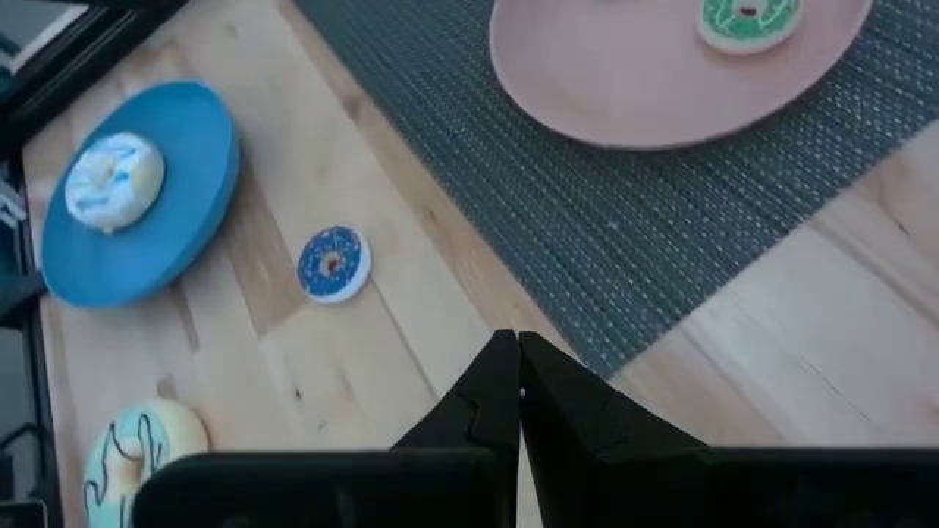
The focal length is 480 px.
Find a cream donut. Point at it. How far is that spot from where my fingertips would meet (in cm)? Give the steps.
Where the fingertips would meet: pixel (516, 348), depth ≈ 10.9 cm
Cream donut: pixel (115, 175), depth ≈ 37.8 cm
Ahead = object depth - fingertip depth = 37.8 - 10.9 = 26.9 cm
Right of the fingertips ≈ -29.6 cm
Down from the fingertips ≈ -9.3 cm
Total distance = √(ahead² + right² + down²) = √(26.9² + (-29.6)² + (-9.3)²) = 41.1 cm
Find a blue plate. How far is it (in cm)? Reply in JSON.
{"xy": [106, 270], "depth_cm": 38.1}
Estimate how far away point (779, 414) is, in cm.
20.5
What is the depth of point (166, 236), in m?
0.375
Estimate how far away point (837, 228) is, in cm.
22.0
